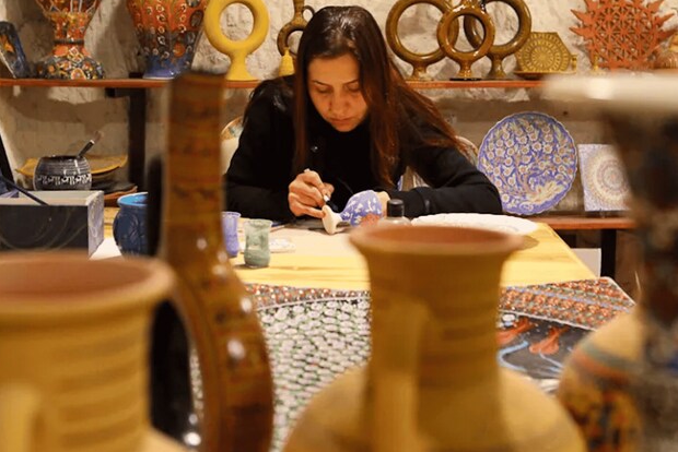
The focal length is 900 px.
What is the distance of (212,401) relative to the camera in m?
0.65

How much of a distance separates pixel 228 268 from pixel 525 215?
2.92m

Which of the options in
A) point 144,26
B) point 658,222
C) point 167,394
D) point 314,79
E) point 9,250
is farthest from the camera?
point 144,26

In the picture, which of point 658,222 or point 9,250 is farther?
point 9,250

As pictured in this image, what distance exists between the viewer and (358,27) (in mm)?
2271

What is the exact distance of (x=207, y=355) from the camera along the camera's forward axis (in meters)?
0.65

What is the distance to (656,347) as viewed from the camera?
50 centimetres

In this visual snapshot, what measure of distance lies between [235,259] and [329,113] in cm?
77

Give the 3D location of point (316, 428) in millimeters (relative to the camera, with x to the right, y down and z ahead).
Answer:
(-14, 124, 553)

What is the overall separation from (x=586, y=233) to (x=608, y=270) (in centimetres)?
29

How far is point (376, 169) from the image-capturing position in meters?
2.49

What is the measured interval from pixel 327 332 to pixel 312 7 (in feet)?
8.35

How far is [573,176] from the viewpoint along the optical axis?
3.55 meters

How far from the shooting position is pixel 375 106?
2360mm

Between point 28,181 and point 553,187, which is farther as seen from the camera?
point 553,187

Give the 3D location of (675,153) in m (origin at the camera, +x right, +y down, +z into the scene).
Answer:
(0.17, -0.04, 0.46)

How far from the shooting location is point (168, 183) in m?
0.64

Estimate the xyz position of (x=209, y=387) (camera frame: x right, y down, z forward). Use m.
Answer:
(-0.09, 0.12, 0.65)

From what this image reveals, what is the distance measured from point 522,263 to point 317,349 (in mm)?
648

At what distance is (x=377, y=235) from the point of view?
557mm

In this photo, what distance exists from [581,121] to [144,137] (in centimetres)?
178

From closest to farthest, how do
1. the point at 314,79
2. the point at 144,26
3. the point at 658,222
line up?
the point at 658,222, the point at 314,79, the point at 144,26

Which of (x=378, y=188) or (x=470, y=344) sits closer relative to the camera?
(x=470, y=344)
